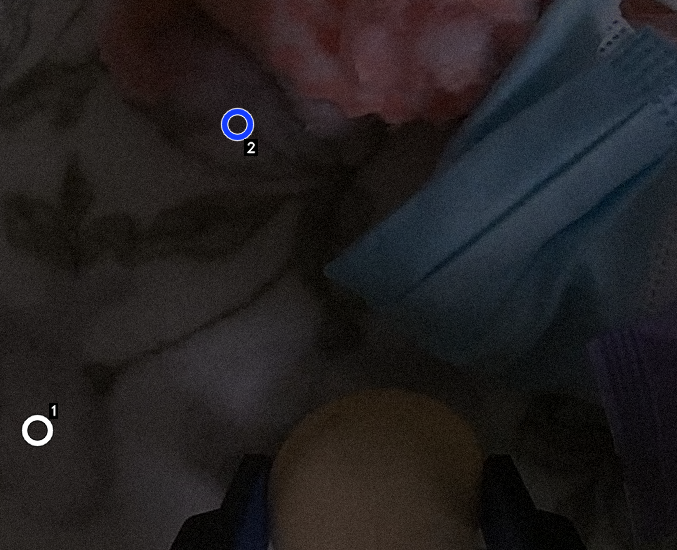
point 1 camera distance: 12 cm
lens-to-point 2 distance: 13 cm
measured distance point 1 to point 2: 9 cm
